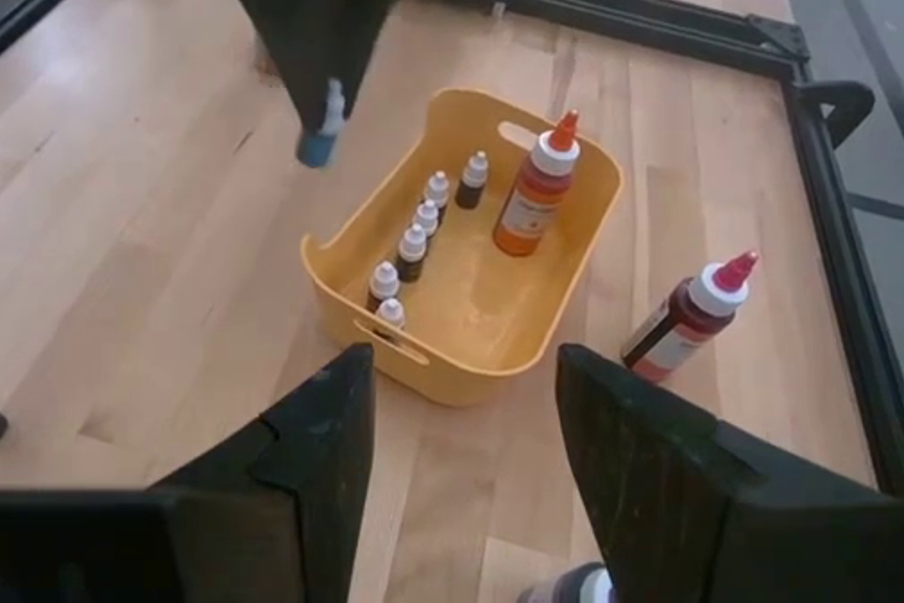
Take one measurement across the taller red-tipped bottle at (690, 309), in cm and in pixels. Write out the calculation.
Real size ≈ 3.4 cm
Opposite edges: (673, 288), (712, 335)
Size in pixels = √((712 - 673)² + (335 - 288)²) = 61 px
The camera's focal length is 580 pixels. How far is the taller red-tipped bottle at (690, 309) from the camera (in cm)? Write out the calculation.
Distance from the camera = focal length × real size / size in pixels = 580 × 3.4 / 61 = 32.3 cm
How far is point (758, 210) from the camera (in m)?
0.50
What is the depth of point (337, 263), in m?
0.37
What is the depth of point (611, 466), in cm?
8.1
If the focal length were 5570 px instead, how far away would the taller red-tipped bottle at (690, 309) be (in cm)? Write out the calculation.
Distance from the camera = focal length × real size / size in pixels = 5570 × 3.4 / 61 = 310.5 cm
